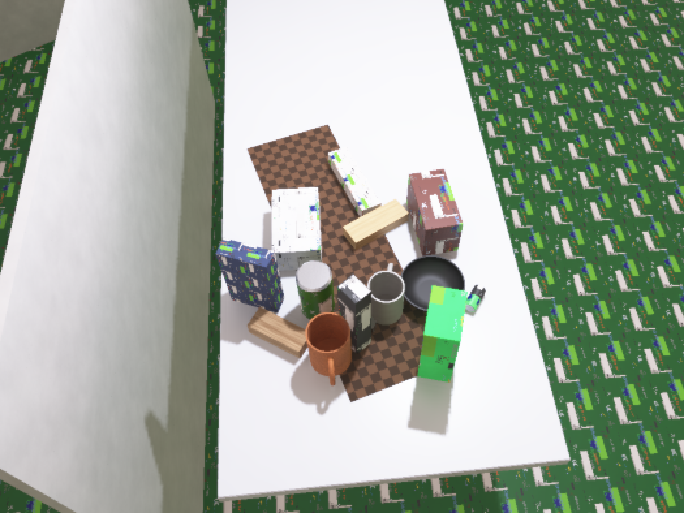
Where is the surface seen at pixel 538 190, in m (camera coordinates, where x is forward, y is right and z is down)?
(2.518, 0.761, -0.254)

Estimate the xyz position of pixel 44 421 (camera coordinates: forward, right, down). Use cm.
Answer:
(97.7, -43.2, 24.0)

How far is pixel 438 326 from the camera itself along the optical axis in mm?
1068

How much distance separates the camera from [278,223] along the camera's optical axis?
132.1 cm

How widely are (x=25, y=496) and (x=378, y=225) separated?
4.614 feet

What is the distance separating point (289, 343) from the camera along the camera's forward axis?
1.220 m

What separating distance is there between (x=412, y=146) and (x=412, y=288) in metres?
0.382

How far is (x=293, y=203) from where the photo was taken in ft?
4.417

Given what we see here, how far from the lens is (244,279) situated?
1.214 meters

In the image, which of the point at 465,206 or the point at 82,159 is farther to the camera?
the point at 465,206

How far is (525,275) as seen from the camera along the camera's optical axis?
231.6 cm

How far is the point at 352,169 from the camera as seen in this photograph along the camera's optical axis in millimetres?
1431

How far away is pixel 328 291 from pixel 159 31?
1131mm

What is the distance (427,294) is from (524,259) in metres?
1.167

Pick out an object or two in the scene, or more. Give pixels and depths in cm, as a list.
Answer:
- mug (386, 291): 128.7 cm
- box (434, 212): 129.1 cm
- can (315, 288): 117.5 cm

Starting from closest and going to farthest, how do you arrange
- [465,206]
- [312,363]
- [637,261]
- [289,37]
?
[312,363]
[465,206]
[289,37]
[637,261]

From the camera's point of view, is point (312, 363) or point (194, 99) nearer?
point (312, 363)

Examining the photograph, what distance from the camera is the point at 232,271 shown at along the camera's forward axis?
1.203 meters
